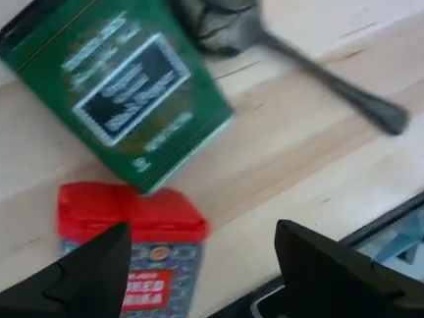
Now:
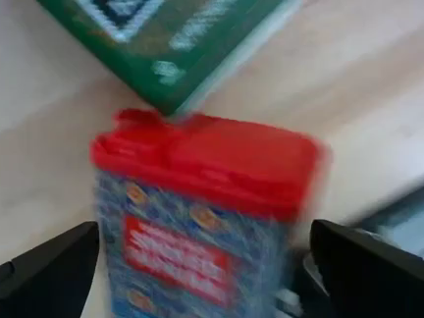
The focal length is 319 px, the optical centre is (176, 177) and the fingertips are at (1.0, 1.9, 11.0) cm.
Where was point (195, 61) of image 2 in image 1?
[161, 158]
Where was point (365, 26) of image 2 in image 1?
[288, 125]
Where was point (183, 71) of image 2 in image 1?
[152, 164]
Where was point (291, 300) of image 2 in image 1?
out of view
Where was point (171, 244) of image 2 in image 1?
[132, 280]
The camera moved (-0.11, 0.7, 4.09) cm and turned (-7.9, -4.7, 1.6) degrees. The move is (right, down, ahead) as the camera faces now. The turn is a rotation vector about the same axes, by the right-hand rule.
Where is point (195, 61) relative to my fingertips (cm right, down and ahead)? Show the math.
Match in image 1: (161, 158)
Lens distortion: small
Corrected for the turn = (161, 158) rotated by (7.9, 4.7, -1.6) degrees = (186, 113)
Parallax in y = 113 - 61 = 52 px
Pixels from centre = 113 - 177 = -64 px
Depth = (focal length * move down - pixels from centre * move ahead) / parallax = (319 * 0.7 - (-64) * 4.09) / 52 = (223.3 - (-261.76)) / 52 = 485.06 / 52 = 9.3 cm
Right of the camera = (x - centre x) * depth / focal length = (195 - 176) * 9.3 / 319 = 0.6 cm
Down from the camera = (y - centre y) * depth / focal length = (61 - 177) * 9.3 / 319 = -3.4 cm
From the fingertips = (right, down, depth) - fingertips = (0.6, -3.4, 9.3) - (1.0, 1.9, 11.0) = (-0.4, -5.3, -1.7) cm
Is that point where the fingertips would close? no
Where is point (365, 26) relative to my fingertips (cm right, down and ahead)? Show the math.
Match in image 1: (288, 125)
Lens distortion: small
Corrected for the turn = (288, 125) rotated by (7.9, 4.7, -1.6) degrees = (321, 72)
Parallax in y = 72 - 26 = 46 px
Pixels from centre = 72 - 177 = -105 px
Depth = (focal length * move down - pixels from centre * move ahead) / parallax = (319 * 0.7 - (-105) * 4.09) / 46 = (223.3 - (-429.45)) / 46 = 652.75 / 46 = 14.2 cm
Right of the camera = (x - centre x) * depth / focal length = (365 - 176) * 14.2 / 319 = 8.4 cm
Down from the camera = (y - centre y) * depth / focal length = (26 - 177) * 14.2 / 319 = -6.7 cm
From the fingertips = (right, down, depth) - fingertips = (8.4, -6.7, 14.2) - (1.0, 1.9, 11.0) = (7.4, -8.6, 3.2) cm
Is that point where the fingertips would close? no
